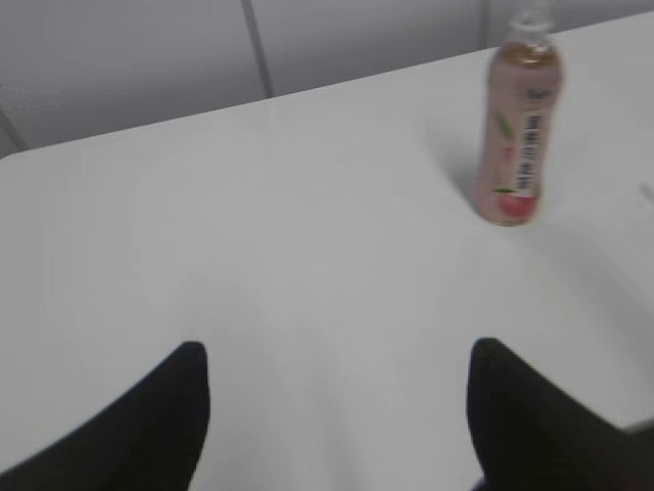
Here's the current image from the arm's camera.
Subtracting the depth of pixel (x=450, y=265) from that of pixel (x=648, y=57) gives 257 mm.
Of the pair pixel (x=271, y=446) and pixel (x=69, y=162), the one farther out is pixel (x=69, y=162).
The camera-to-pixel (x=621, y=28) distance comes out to 809 mm.
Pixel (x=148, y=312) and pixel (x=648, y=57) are 760 mm apart.
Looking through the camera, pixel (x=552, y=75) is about 412 mm away.
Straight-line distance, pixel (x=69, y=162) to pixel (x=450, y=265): 468 mm.
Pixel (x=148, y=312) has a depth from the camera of 450 mm.
